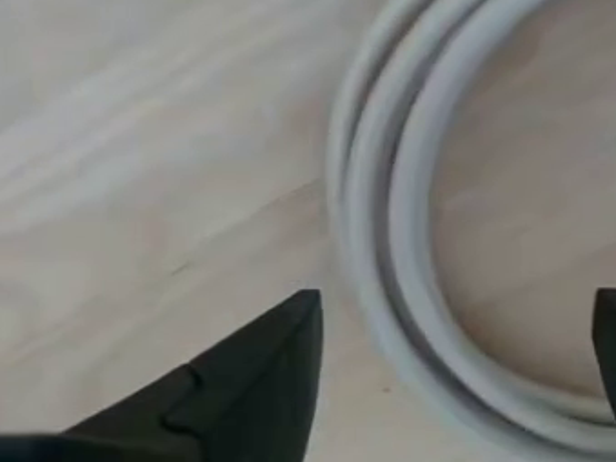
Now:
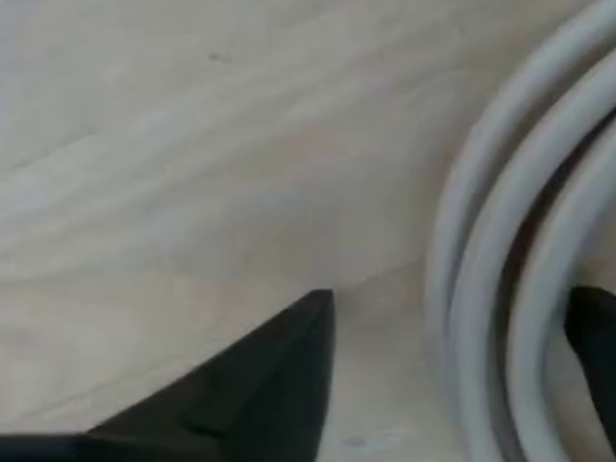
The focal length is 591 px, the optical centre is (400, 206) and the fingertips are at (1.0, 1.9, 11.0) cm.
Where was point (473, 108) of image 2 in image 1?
[340, 57]
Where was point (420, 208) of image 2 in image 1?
[299, 143]
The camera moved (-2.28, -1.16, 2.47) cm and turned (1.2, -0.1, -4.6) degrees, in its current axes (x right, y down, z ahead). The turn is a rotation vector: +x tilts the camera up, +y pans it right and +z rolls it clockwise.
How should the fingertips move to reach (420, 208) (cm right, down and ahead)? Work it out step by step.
Same point in image 1: (299, 143)
Lens distortion: small
Without the rotation = (299, 143) rotated by (-1.2, 0.1, 4.6) degrees = (305, 148)
Shift in x = 305 - 420 = -115 px
Pixels from centre = 305 - 400 = -95 px
Depth = (focal length * move right - pixels from centre * move ahead) / shift = (591 * (-2.28) - (-95) * 2.47) / (-115) = (-1347.48 - (-234.65)) / (-115) = -1112.83 / (-115) = 9.7 cm
Right of the camera = (x - centre x) * depth / focal length = (420 - 400) * 9.7 / 591 = 0.3 cm
Down from the camera = (y - centre y) * depth / focal length = (208 - 206) * 9.7 / 591 = 0.0 cm
Offset = (right, down, depth) - fingertips = (0.3, 0.0, 9.7) - (1.0, 1.9, 11.0) = (-0.7, -1.9, -1.3) cm
Between the fingers? no
